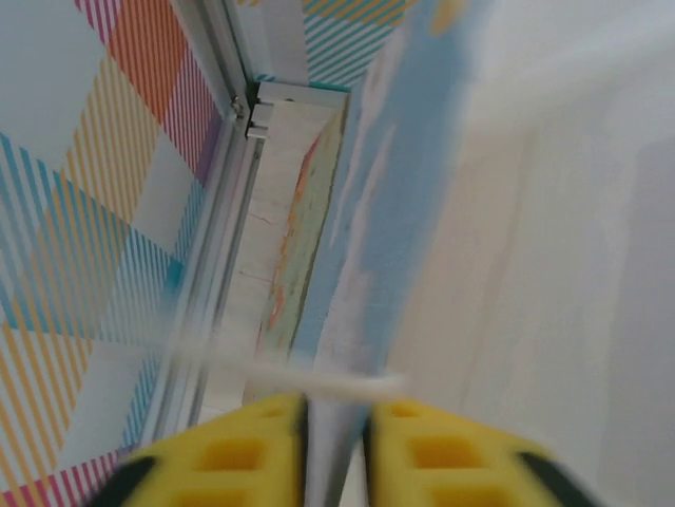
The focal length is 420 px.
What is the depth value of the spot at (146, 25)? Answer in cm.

29.4

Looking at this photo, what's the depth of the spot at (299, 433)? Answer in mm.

71

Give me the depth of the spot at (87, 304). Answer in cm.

27.5

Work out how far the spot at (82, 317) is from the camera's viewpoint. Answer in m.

0.271

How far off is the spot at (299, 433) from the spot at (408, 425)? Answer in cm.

1.9

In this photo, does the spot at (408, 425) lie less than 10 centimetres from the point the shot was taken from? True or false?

true

